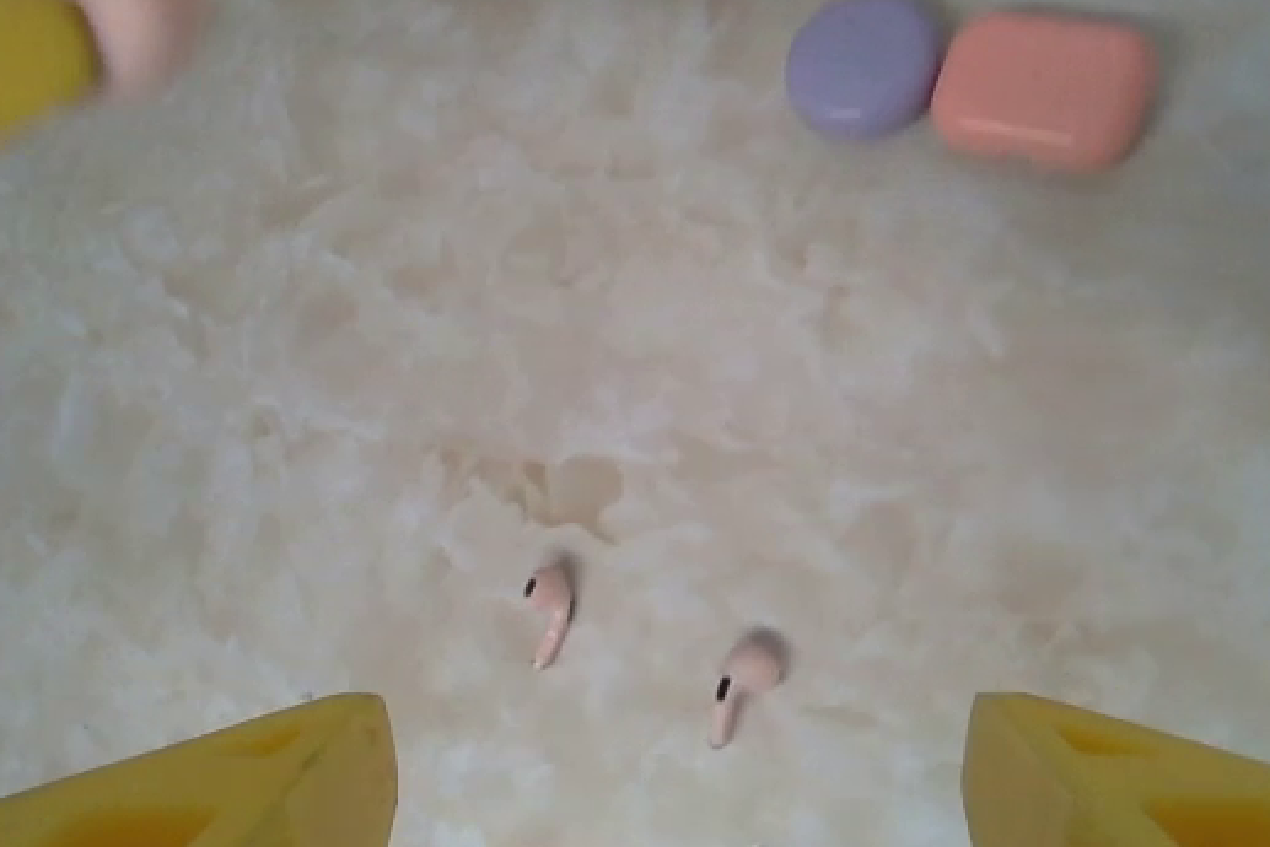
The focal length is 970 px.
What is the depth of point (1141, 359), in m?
0.27
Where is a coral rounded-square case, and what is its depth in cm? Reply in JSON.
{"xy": [1042, 87], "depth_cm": 27.8}
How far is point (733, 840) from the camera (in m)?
0.28
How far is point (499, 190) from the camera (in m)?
0.37
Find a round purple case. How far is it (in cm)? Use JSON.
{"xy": [868, 65], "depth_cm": 30.3}
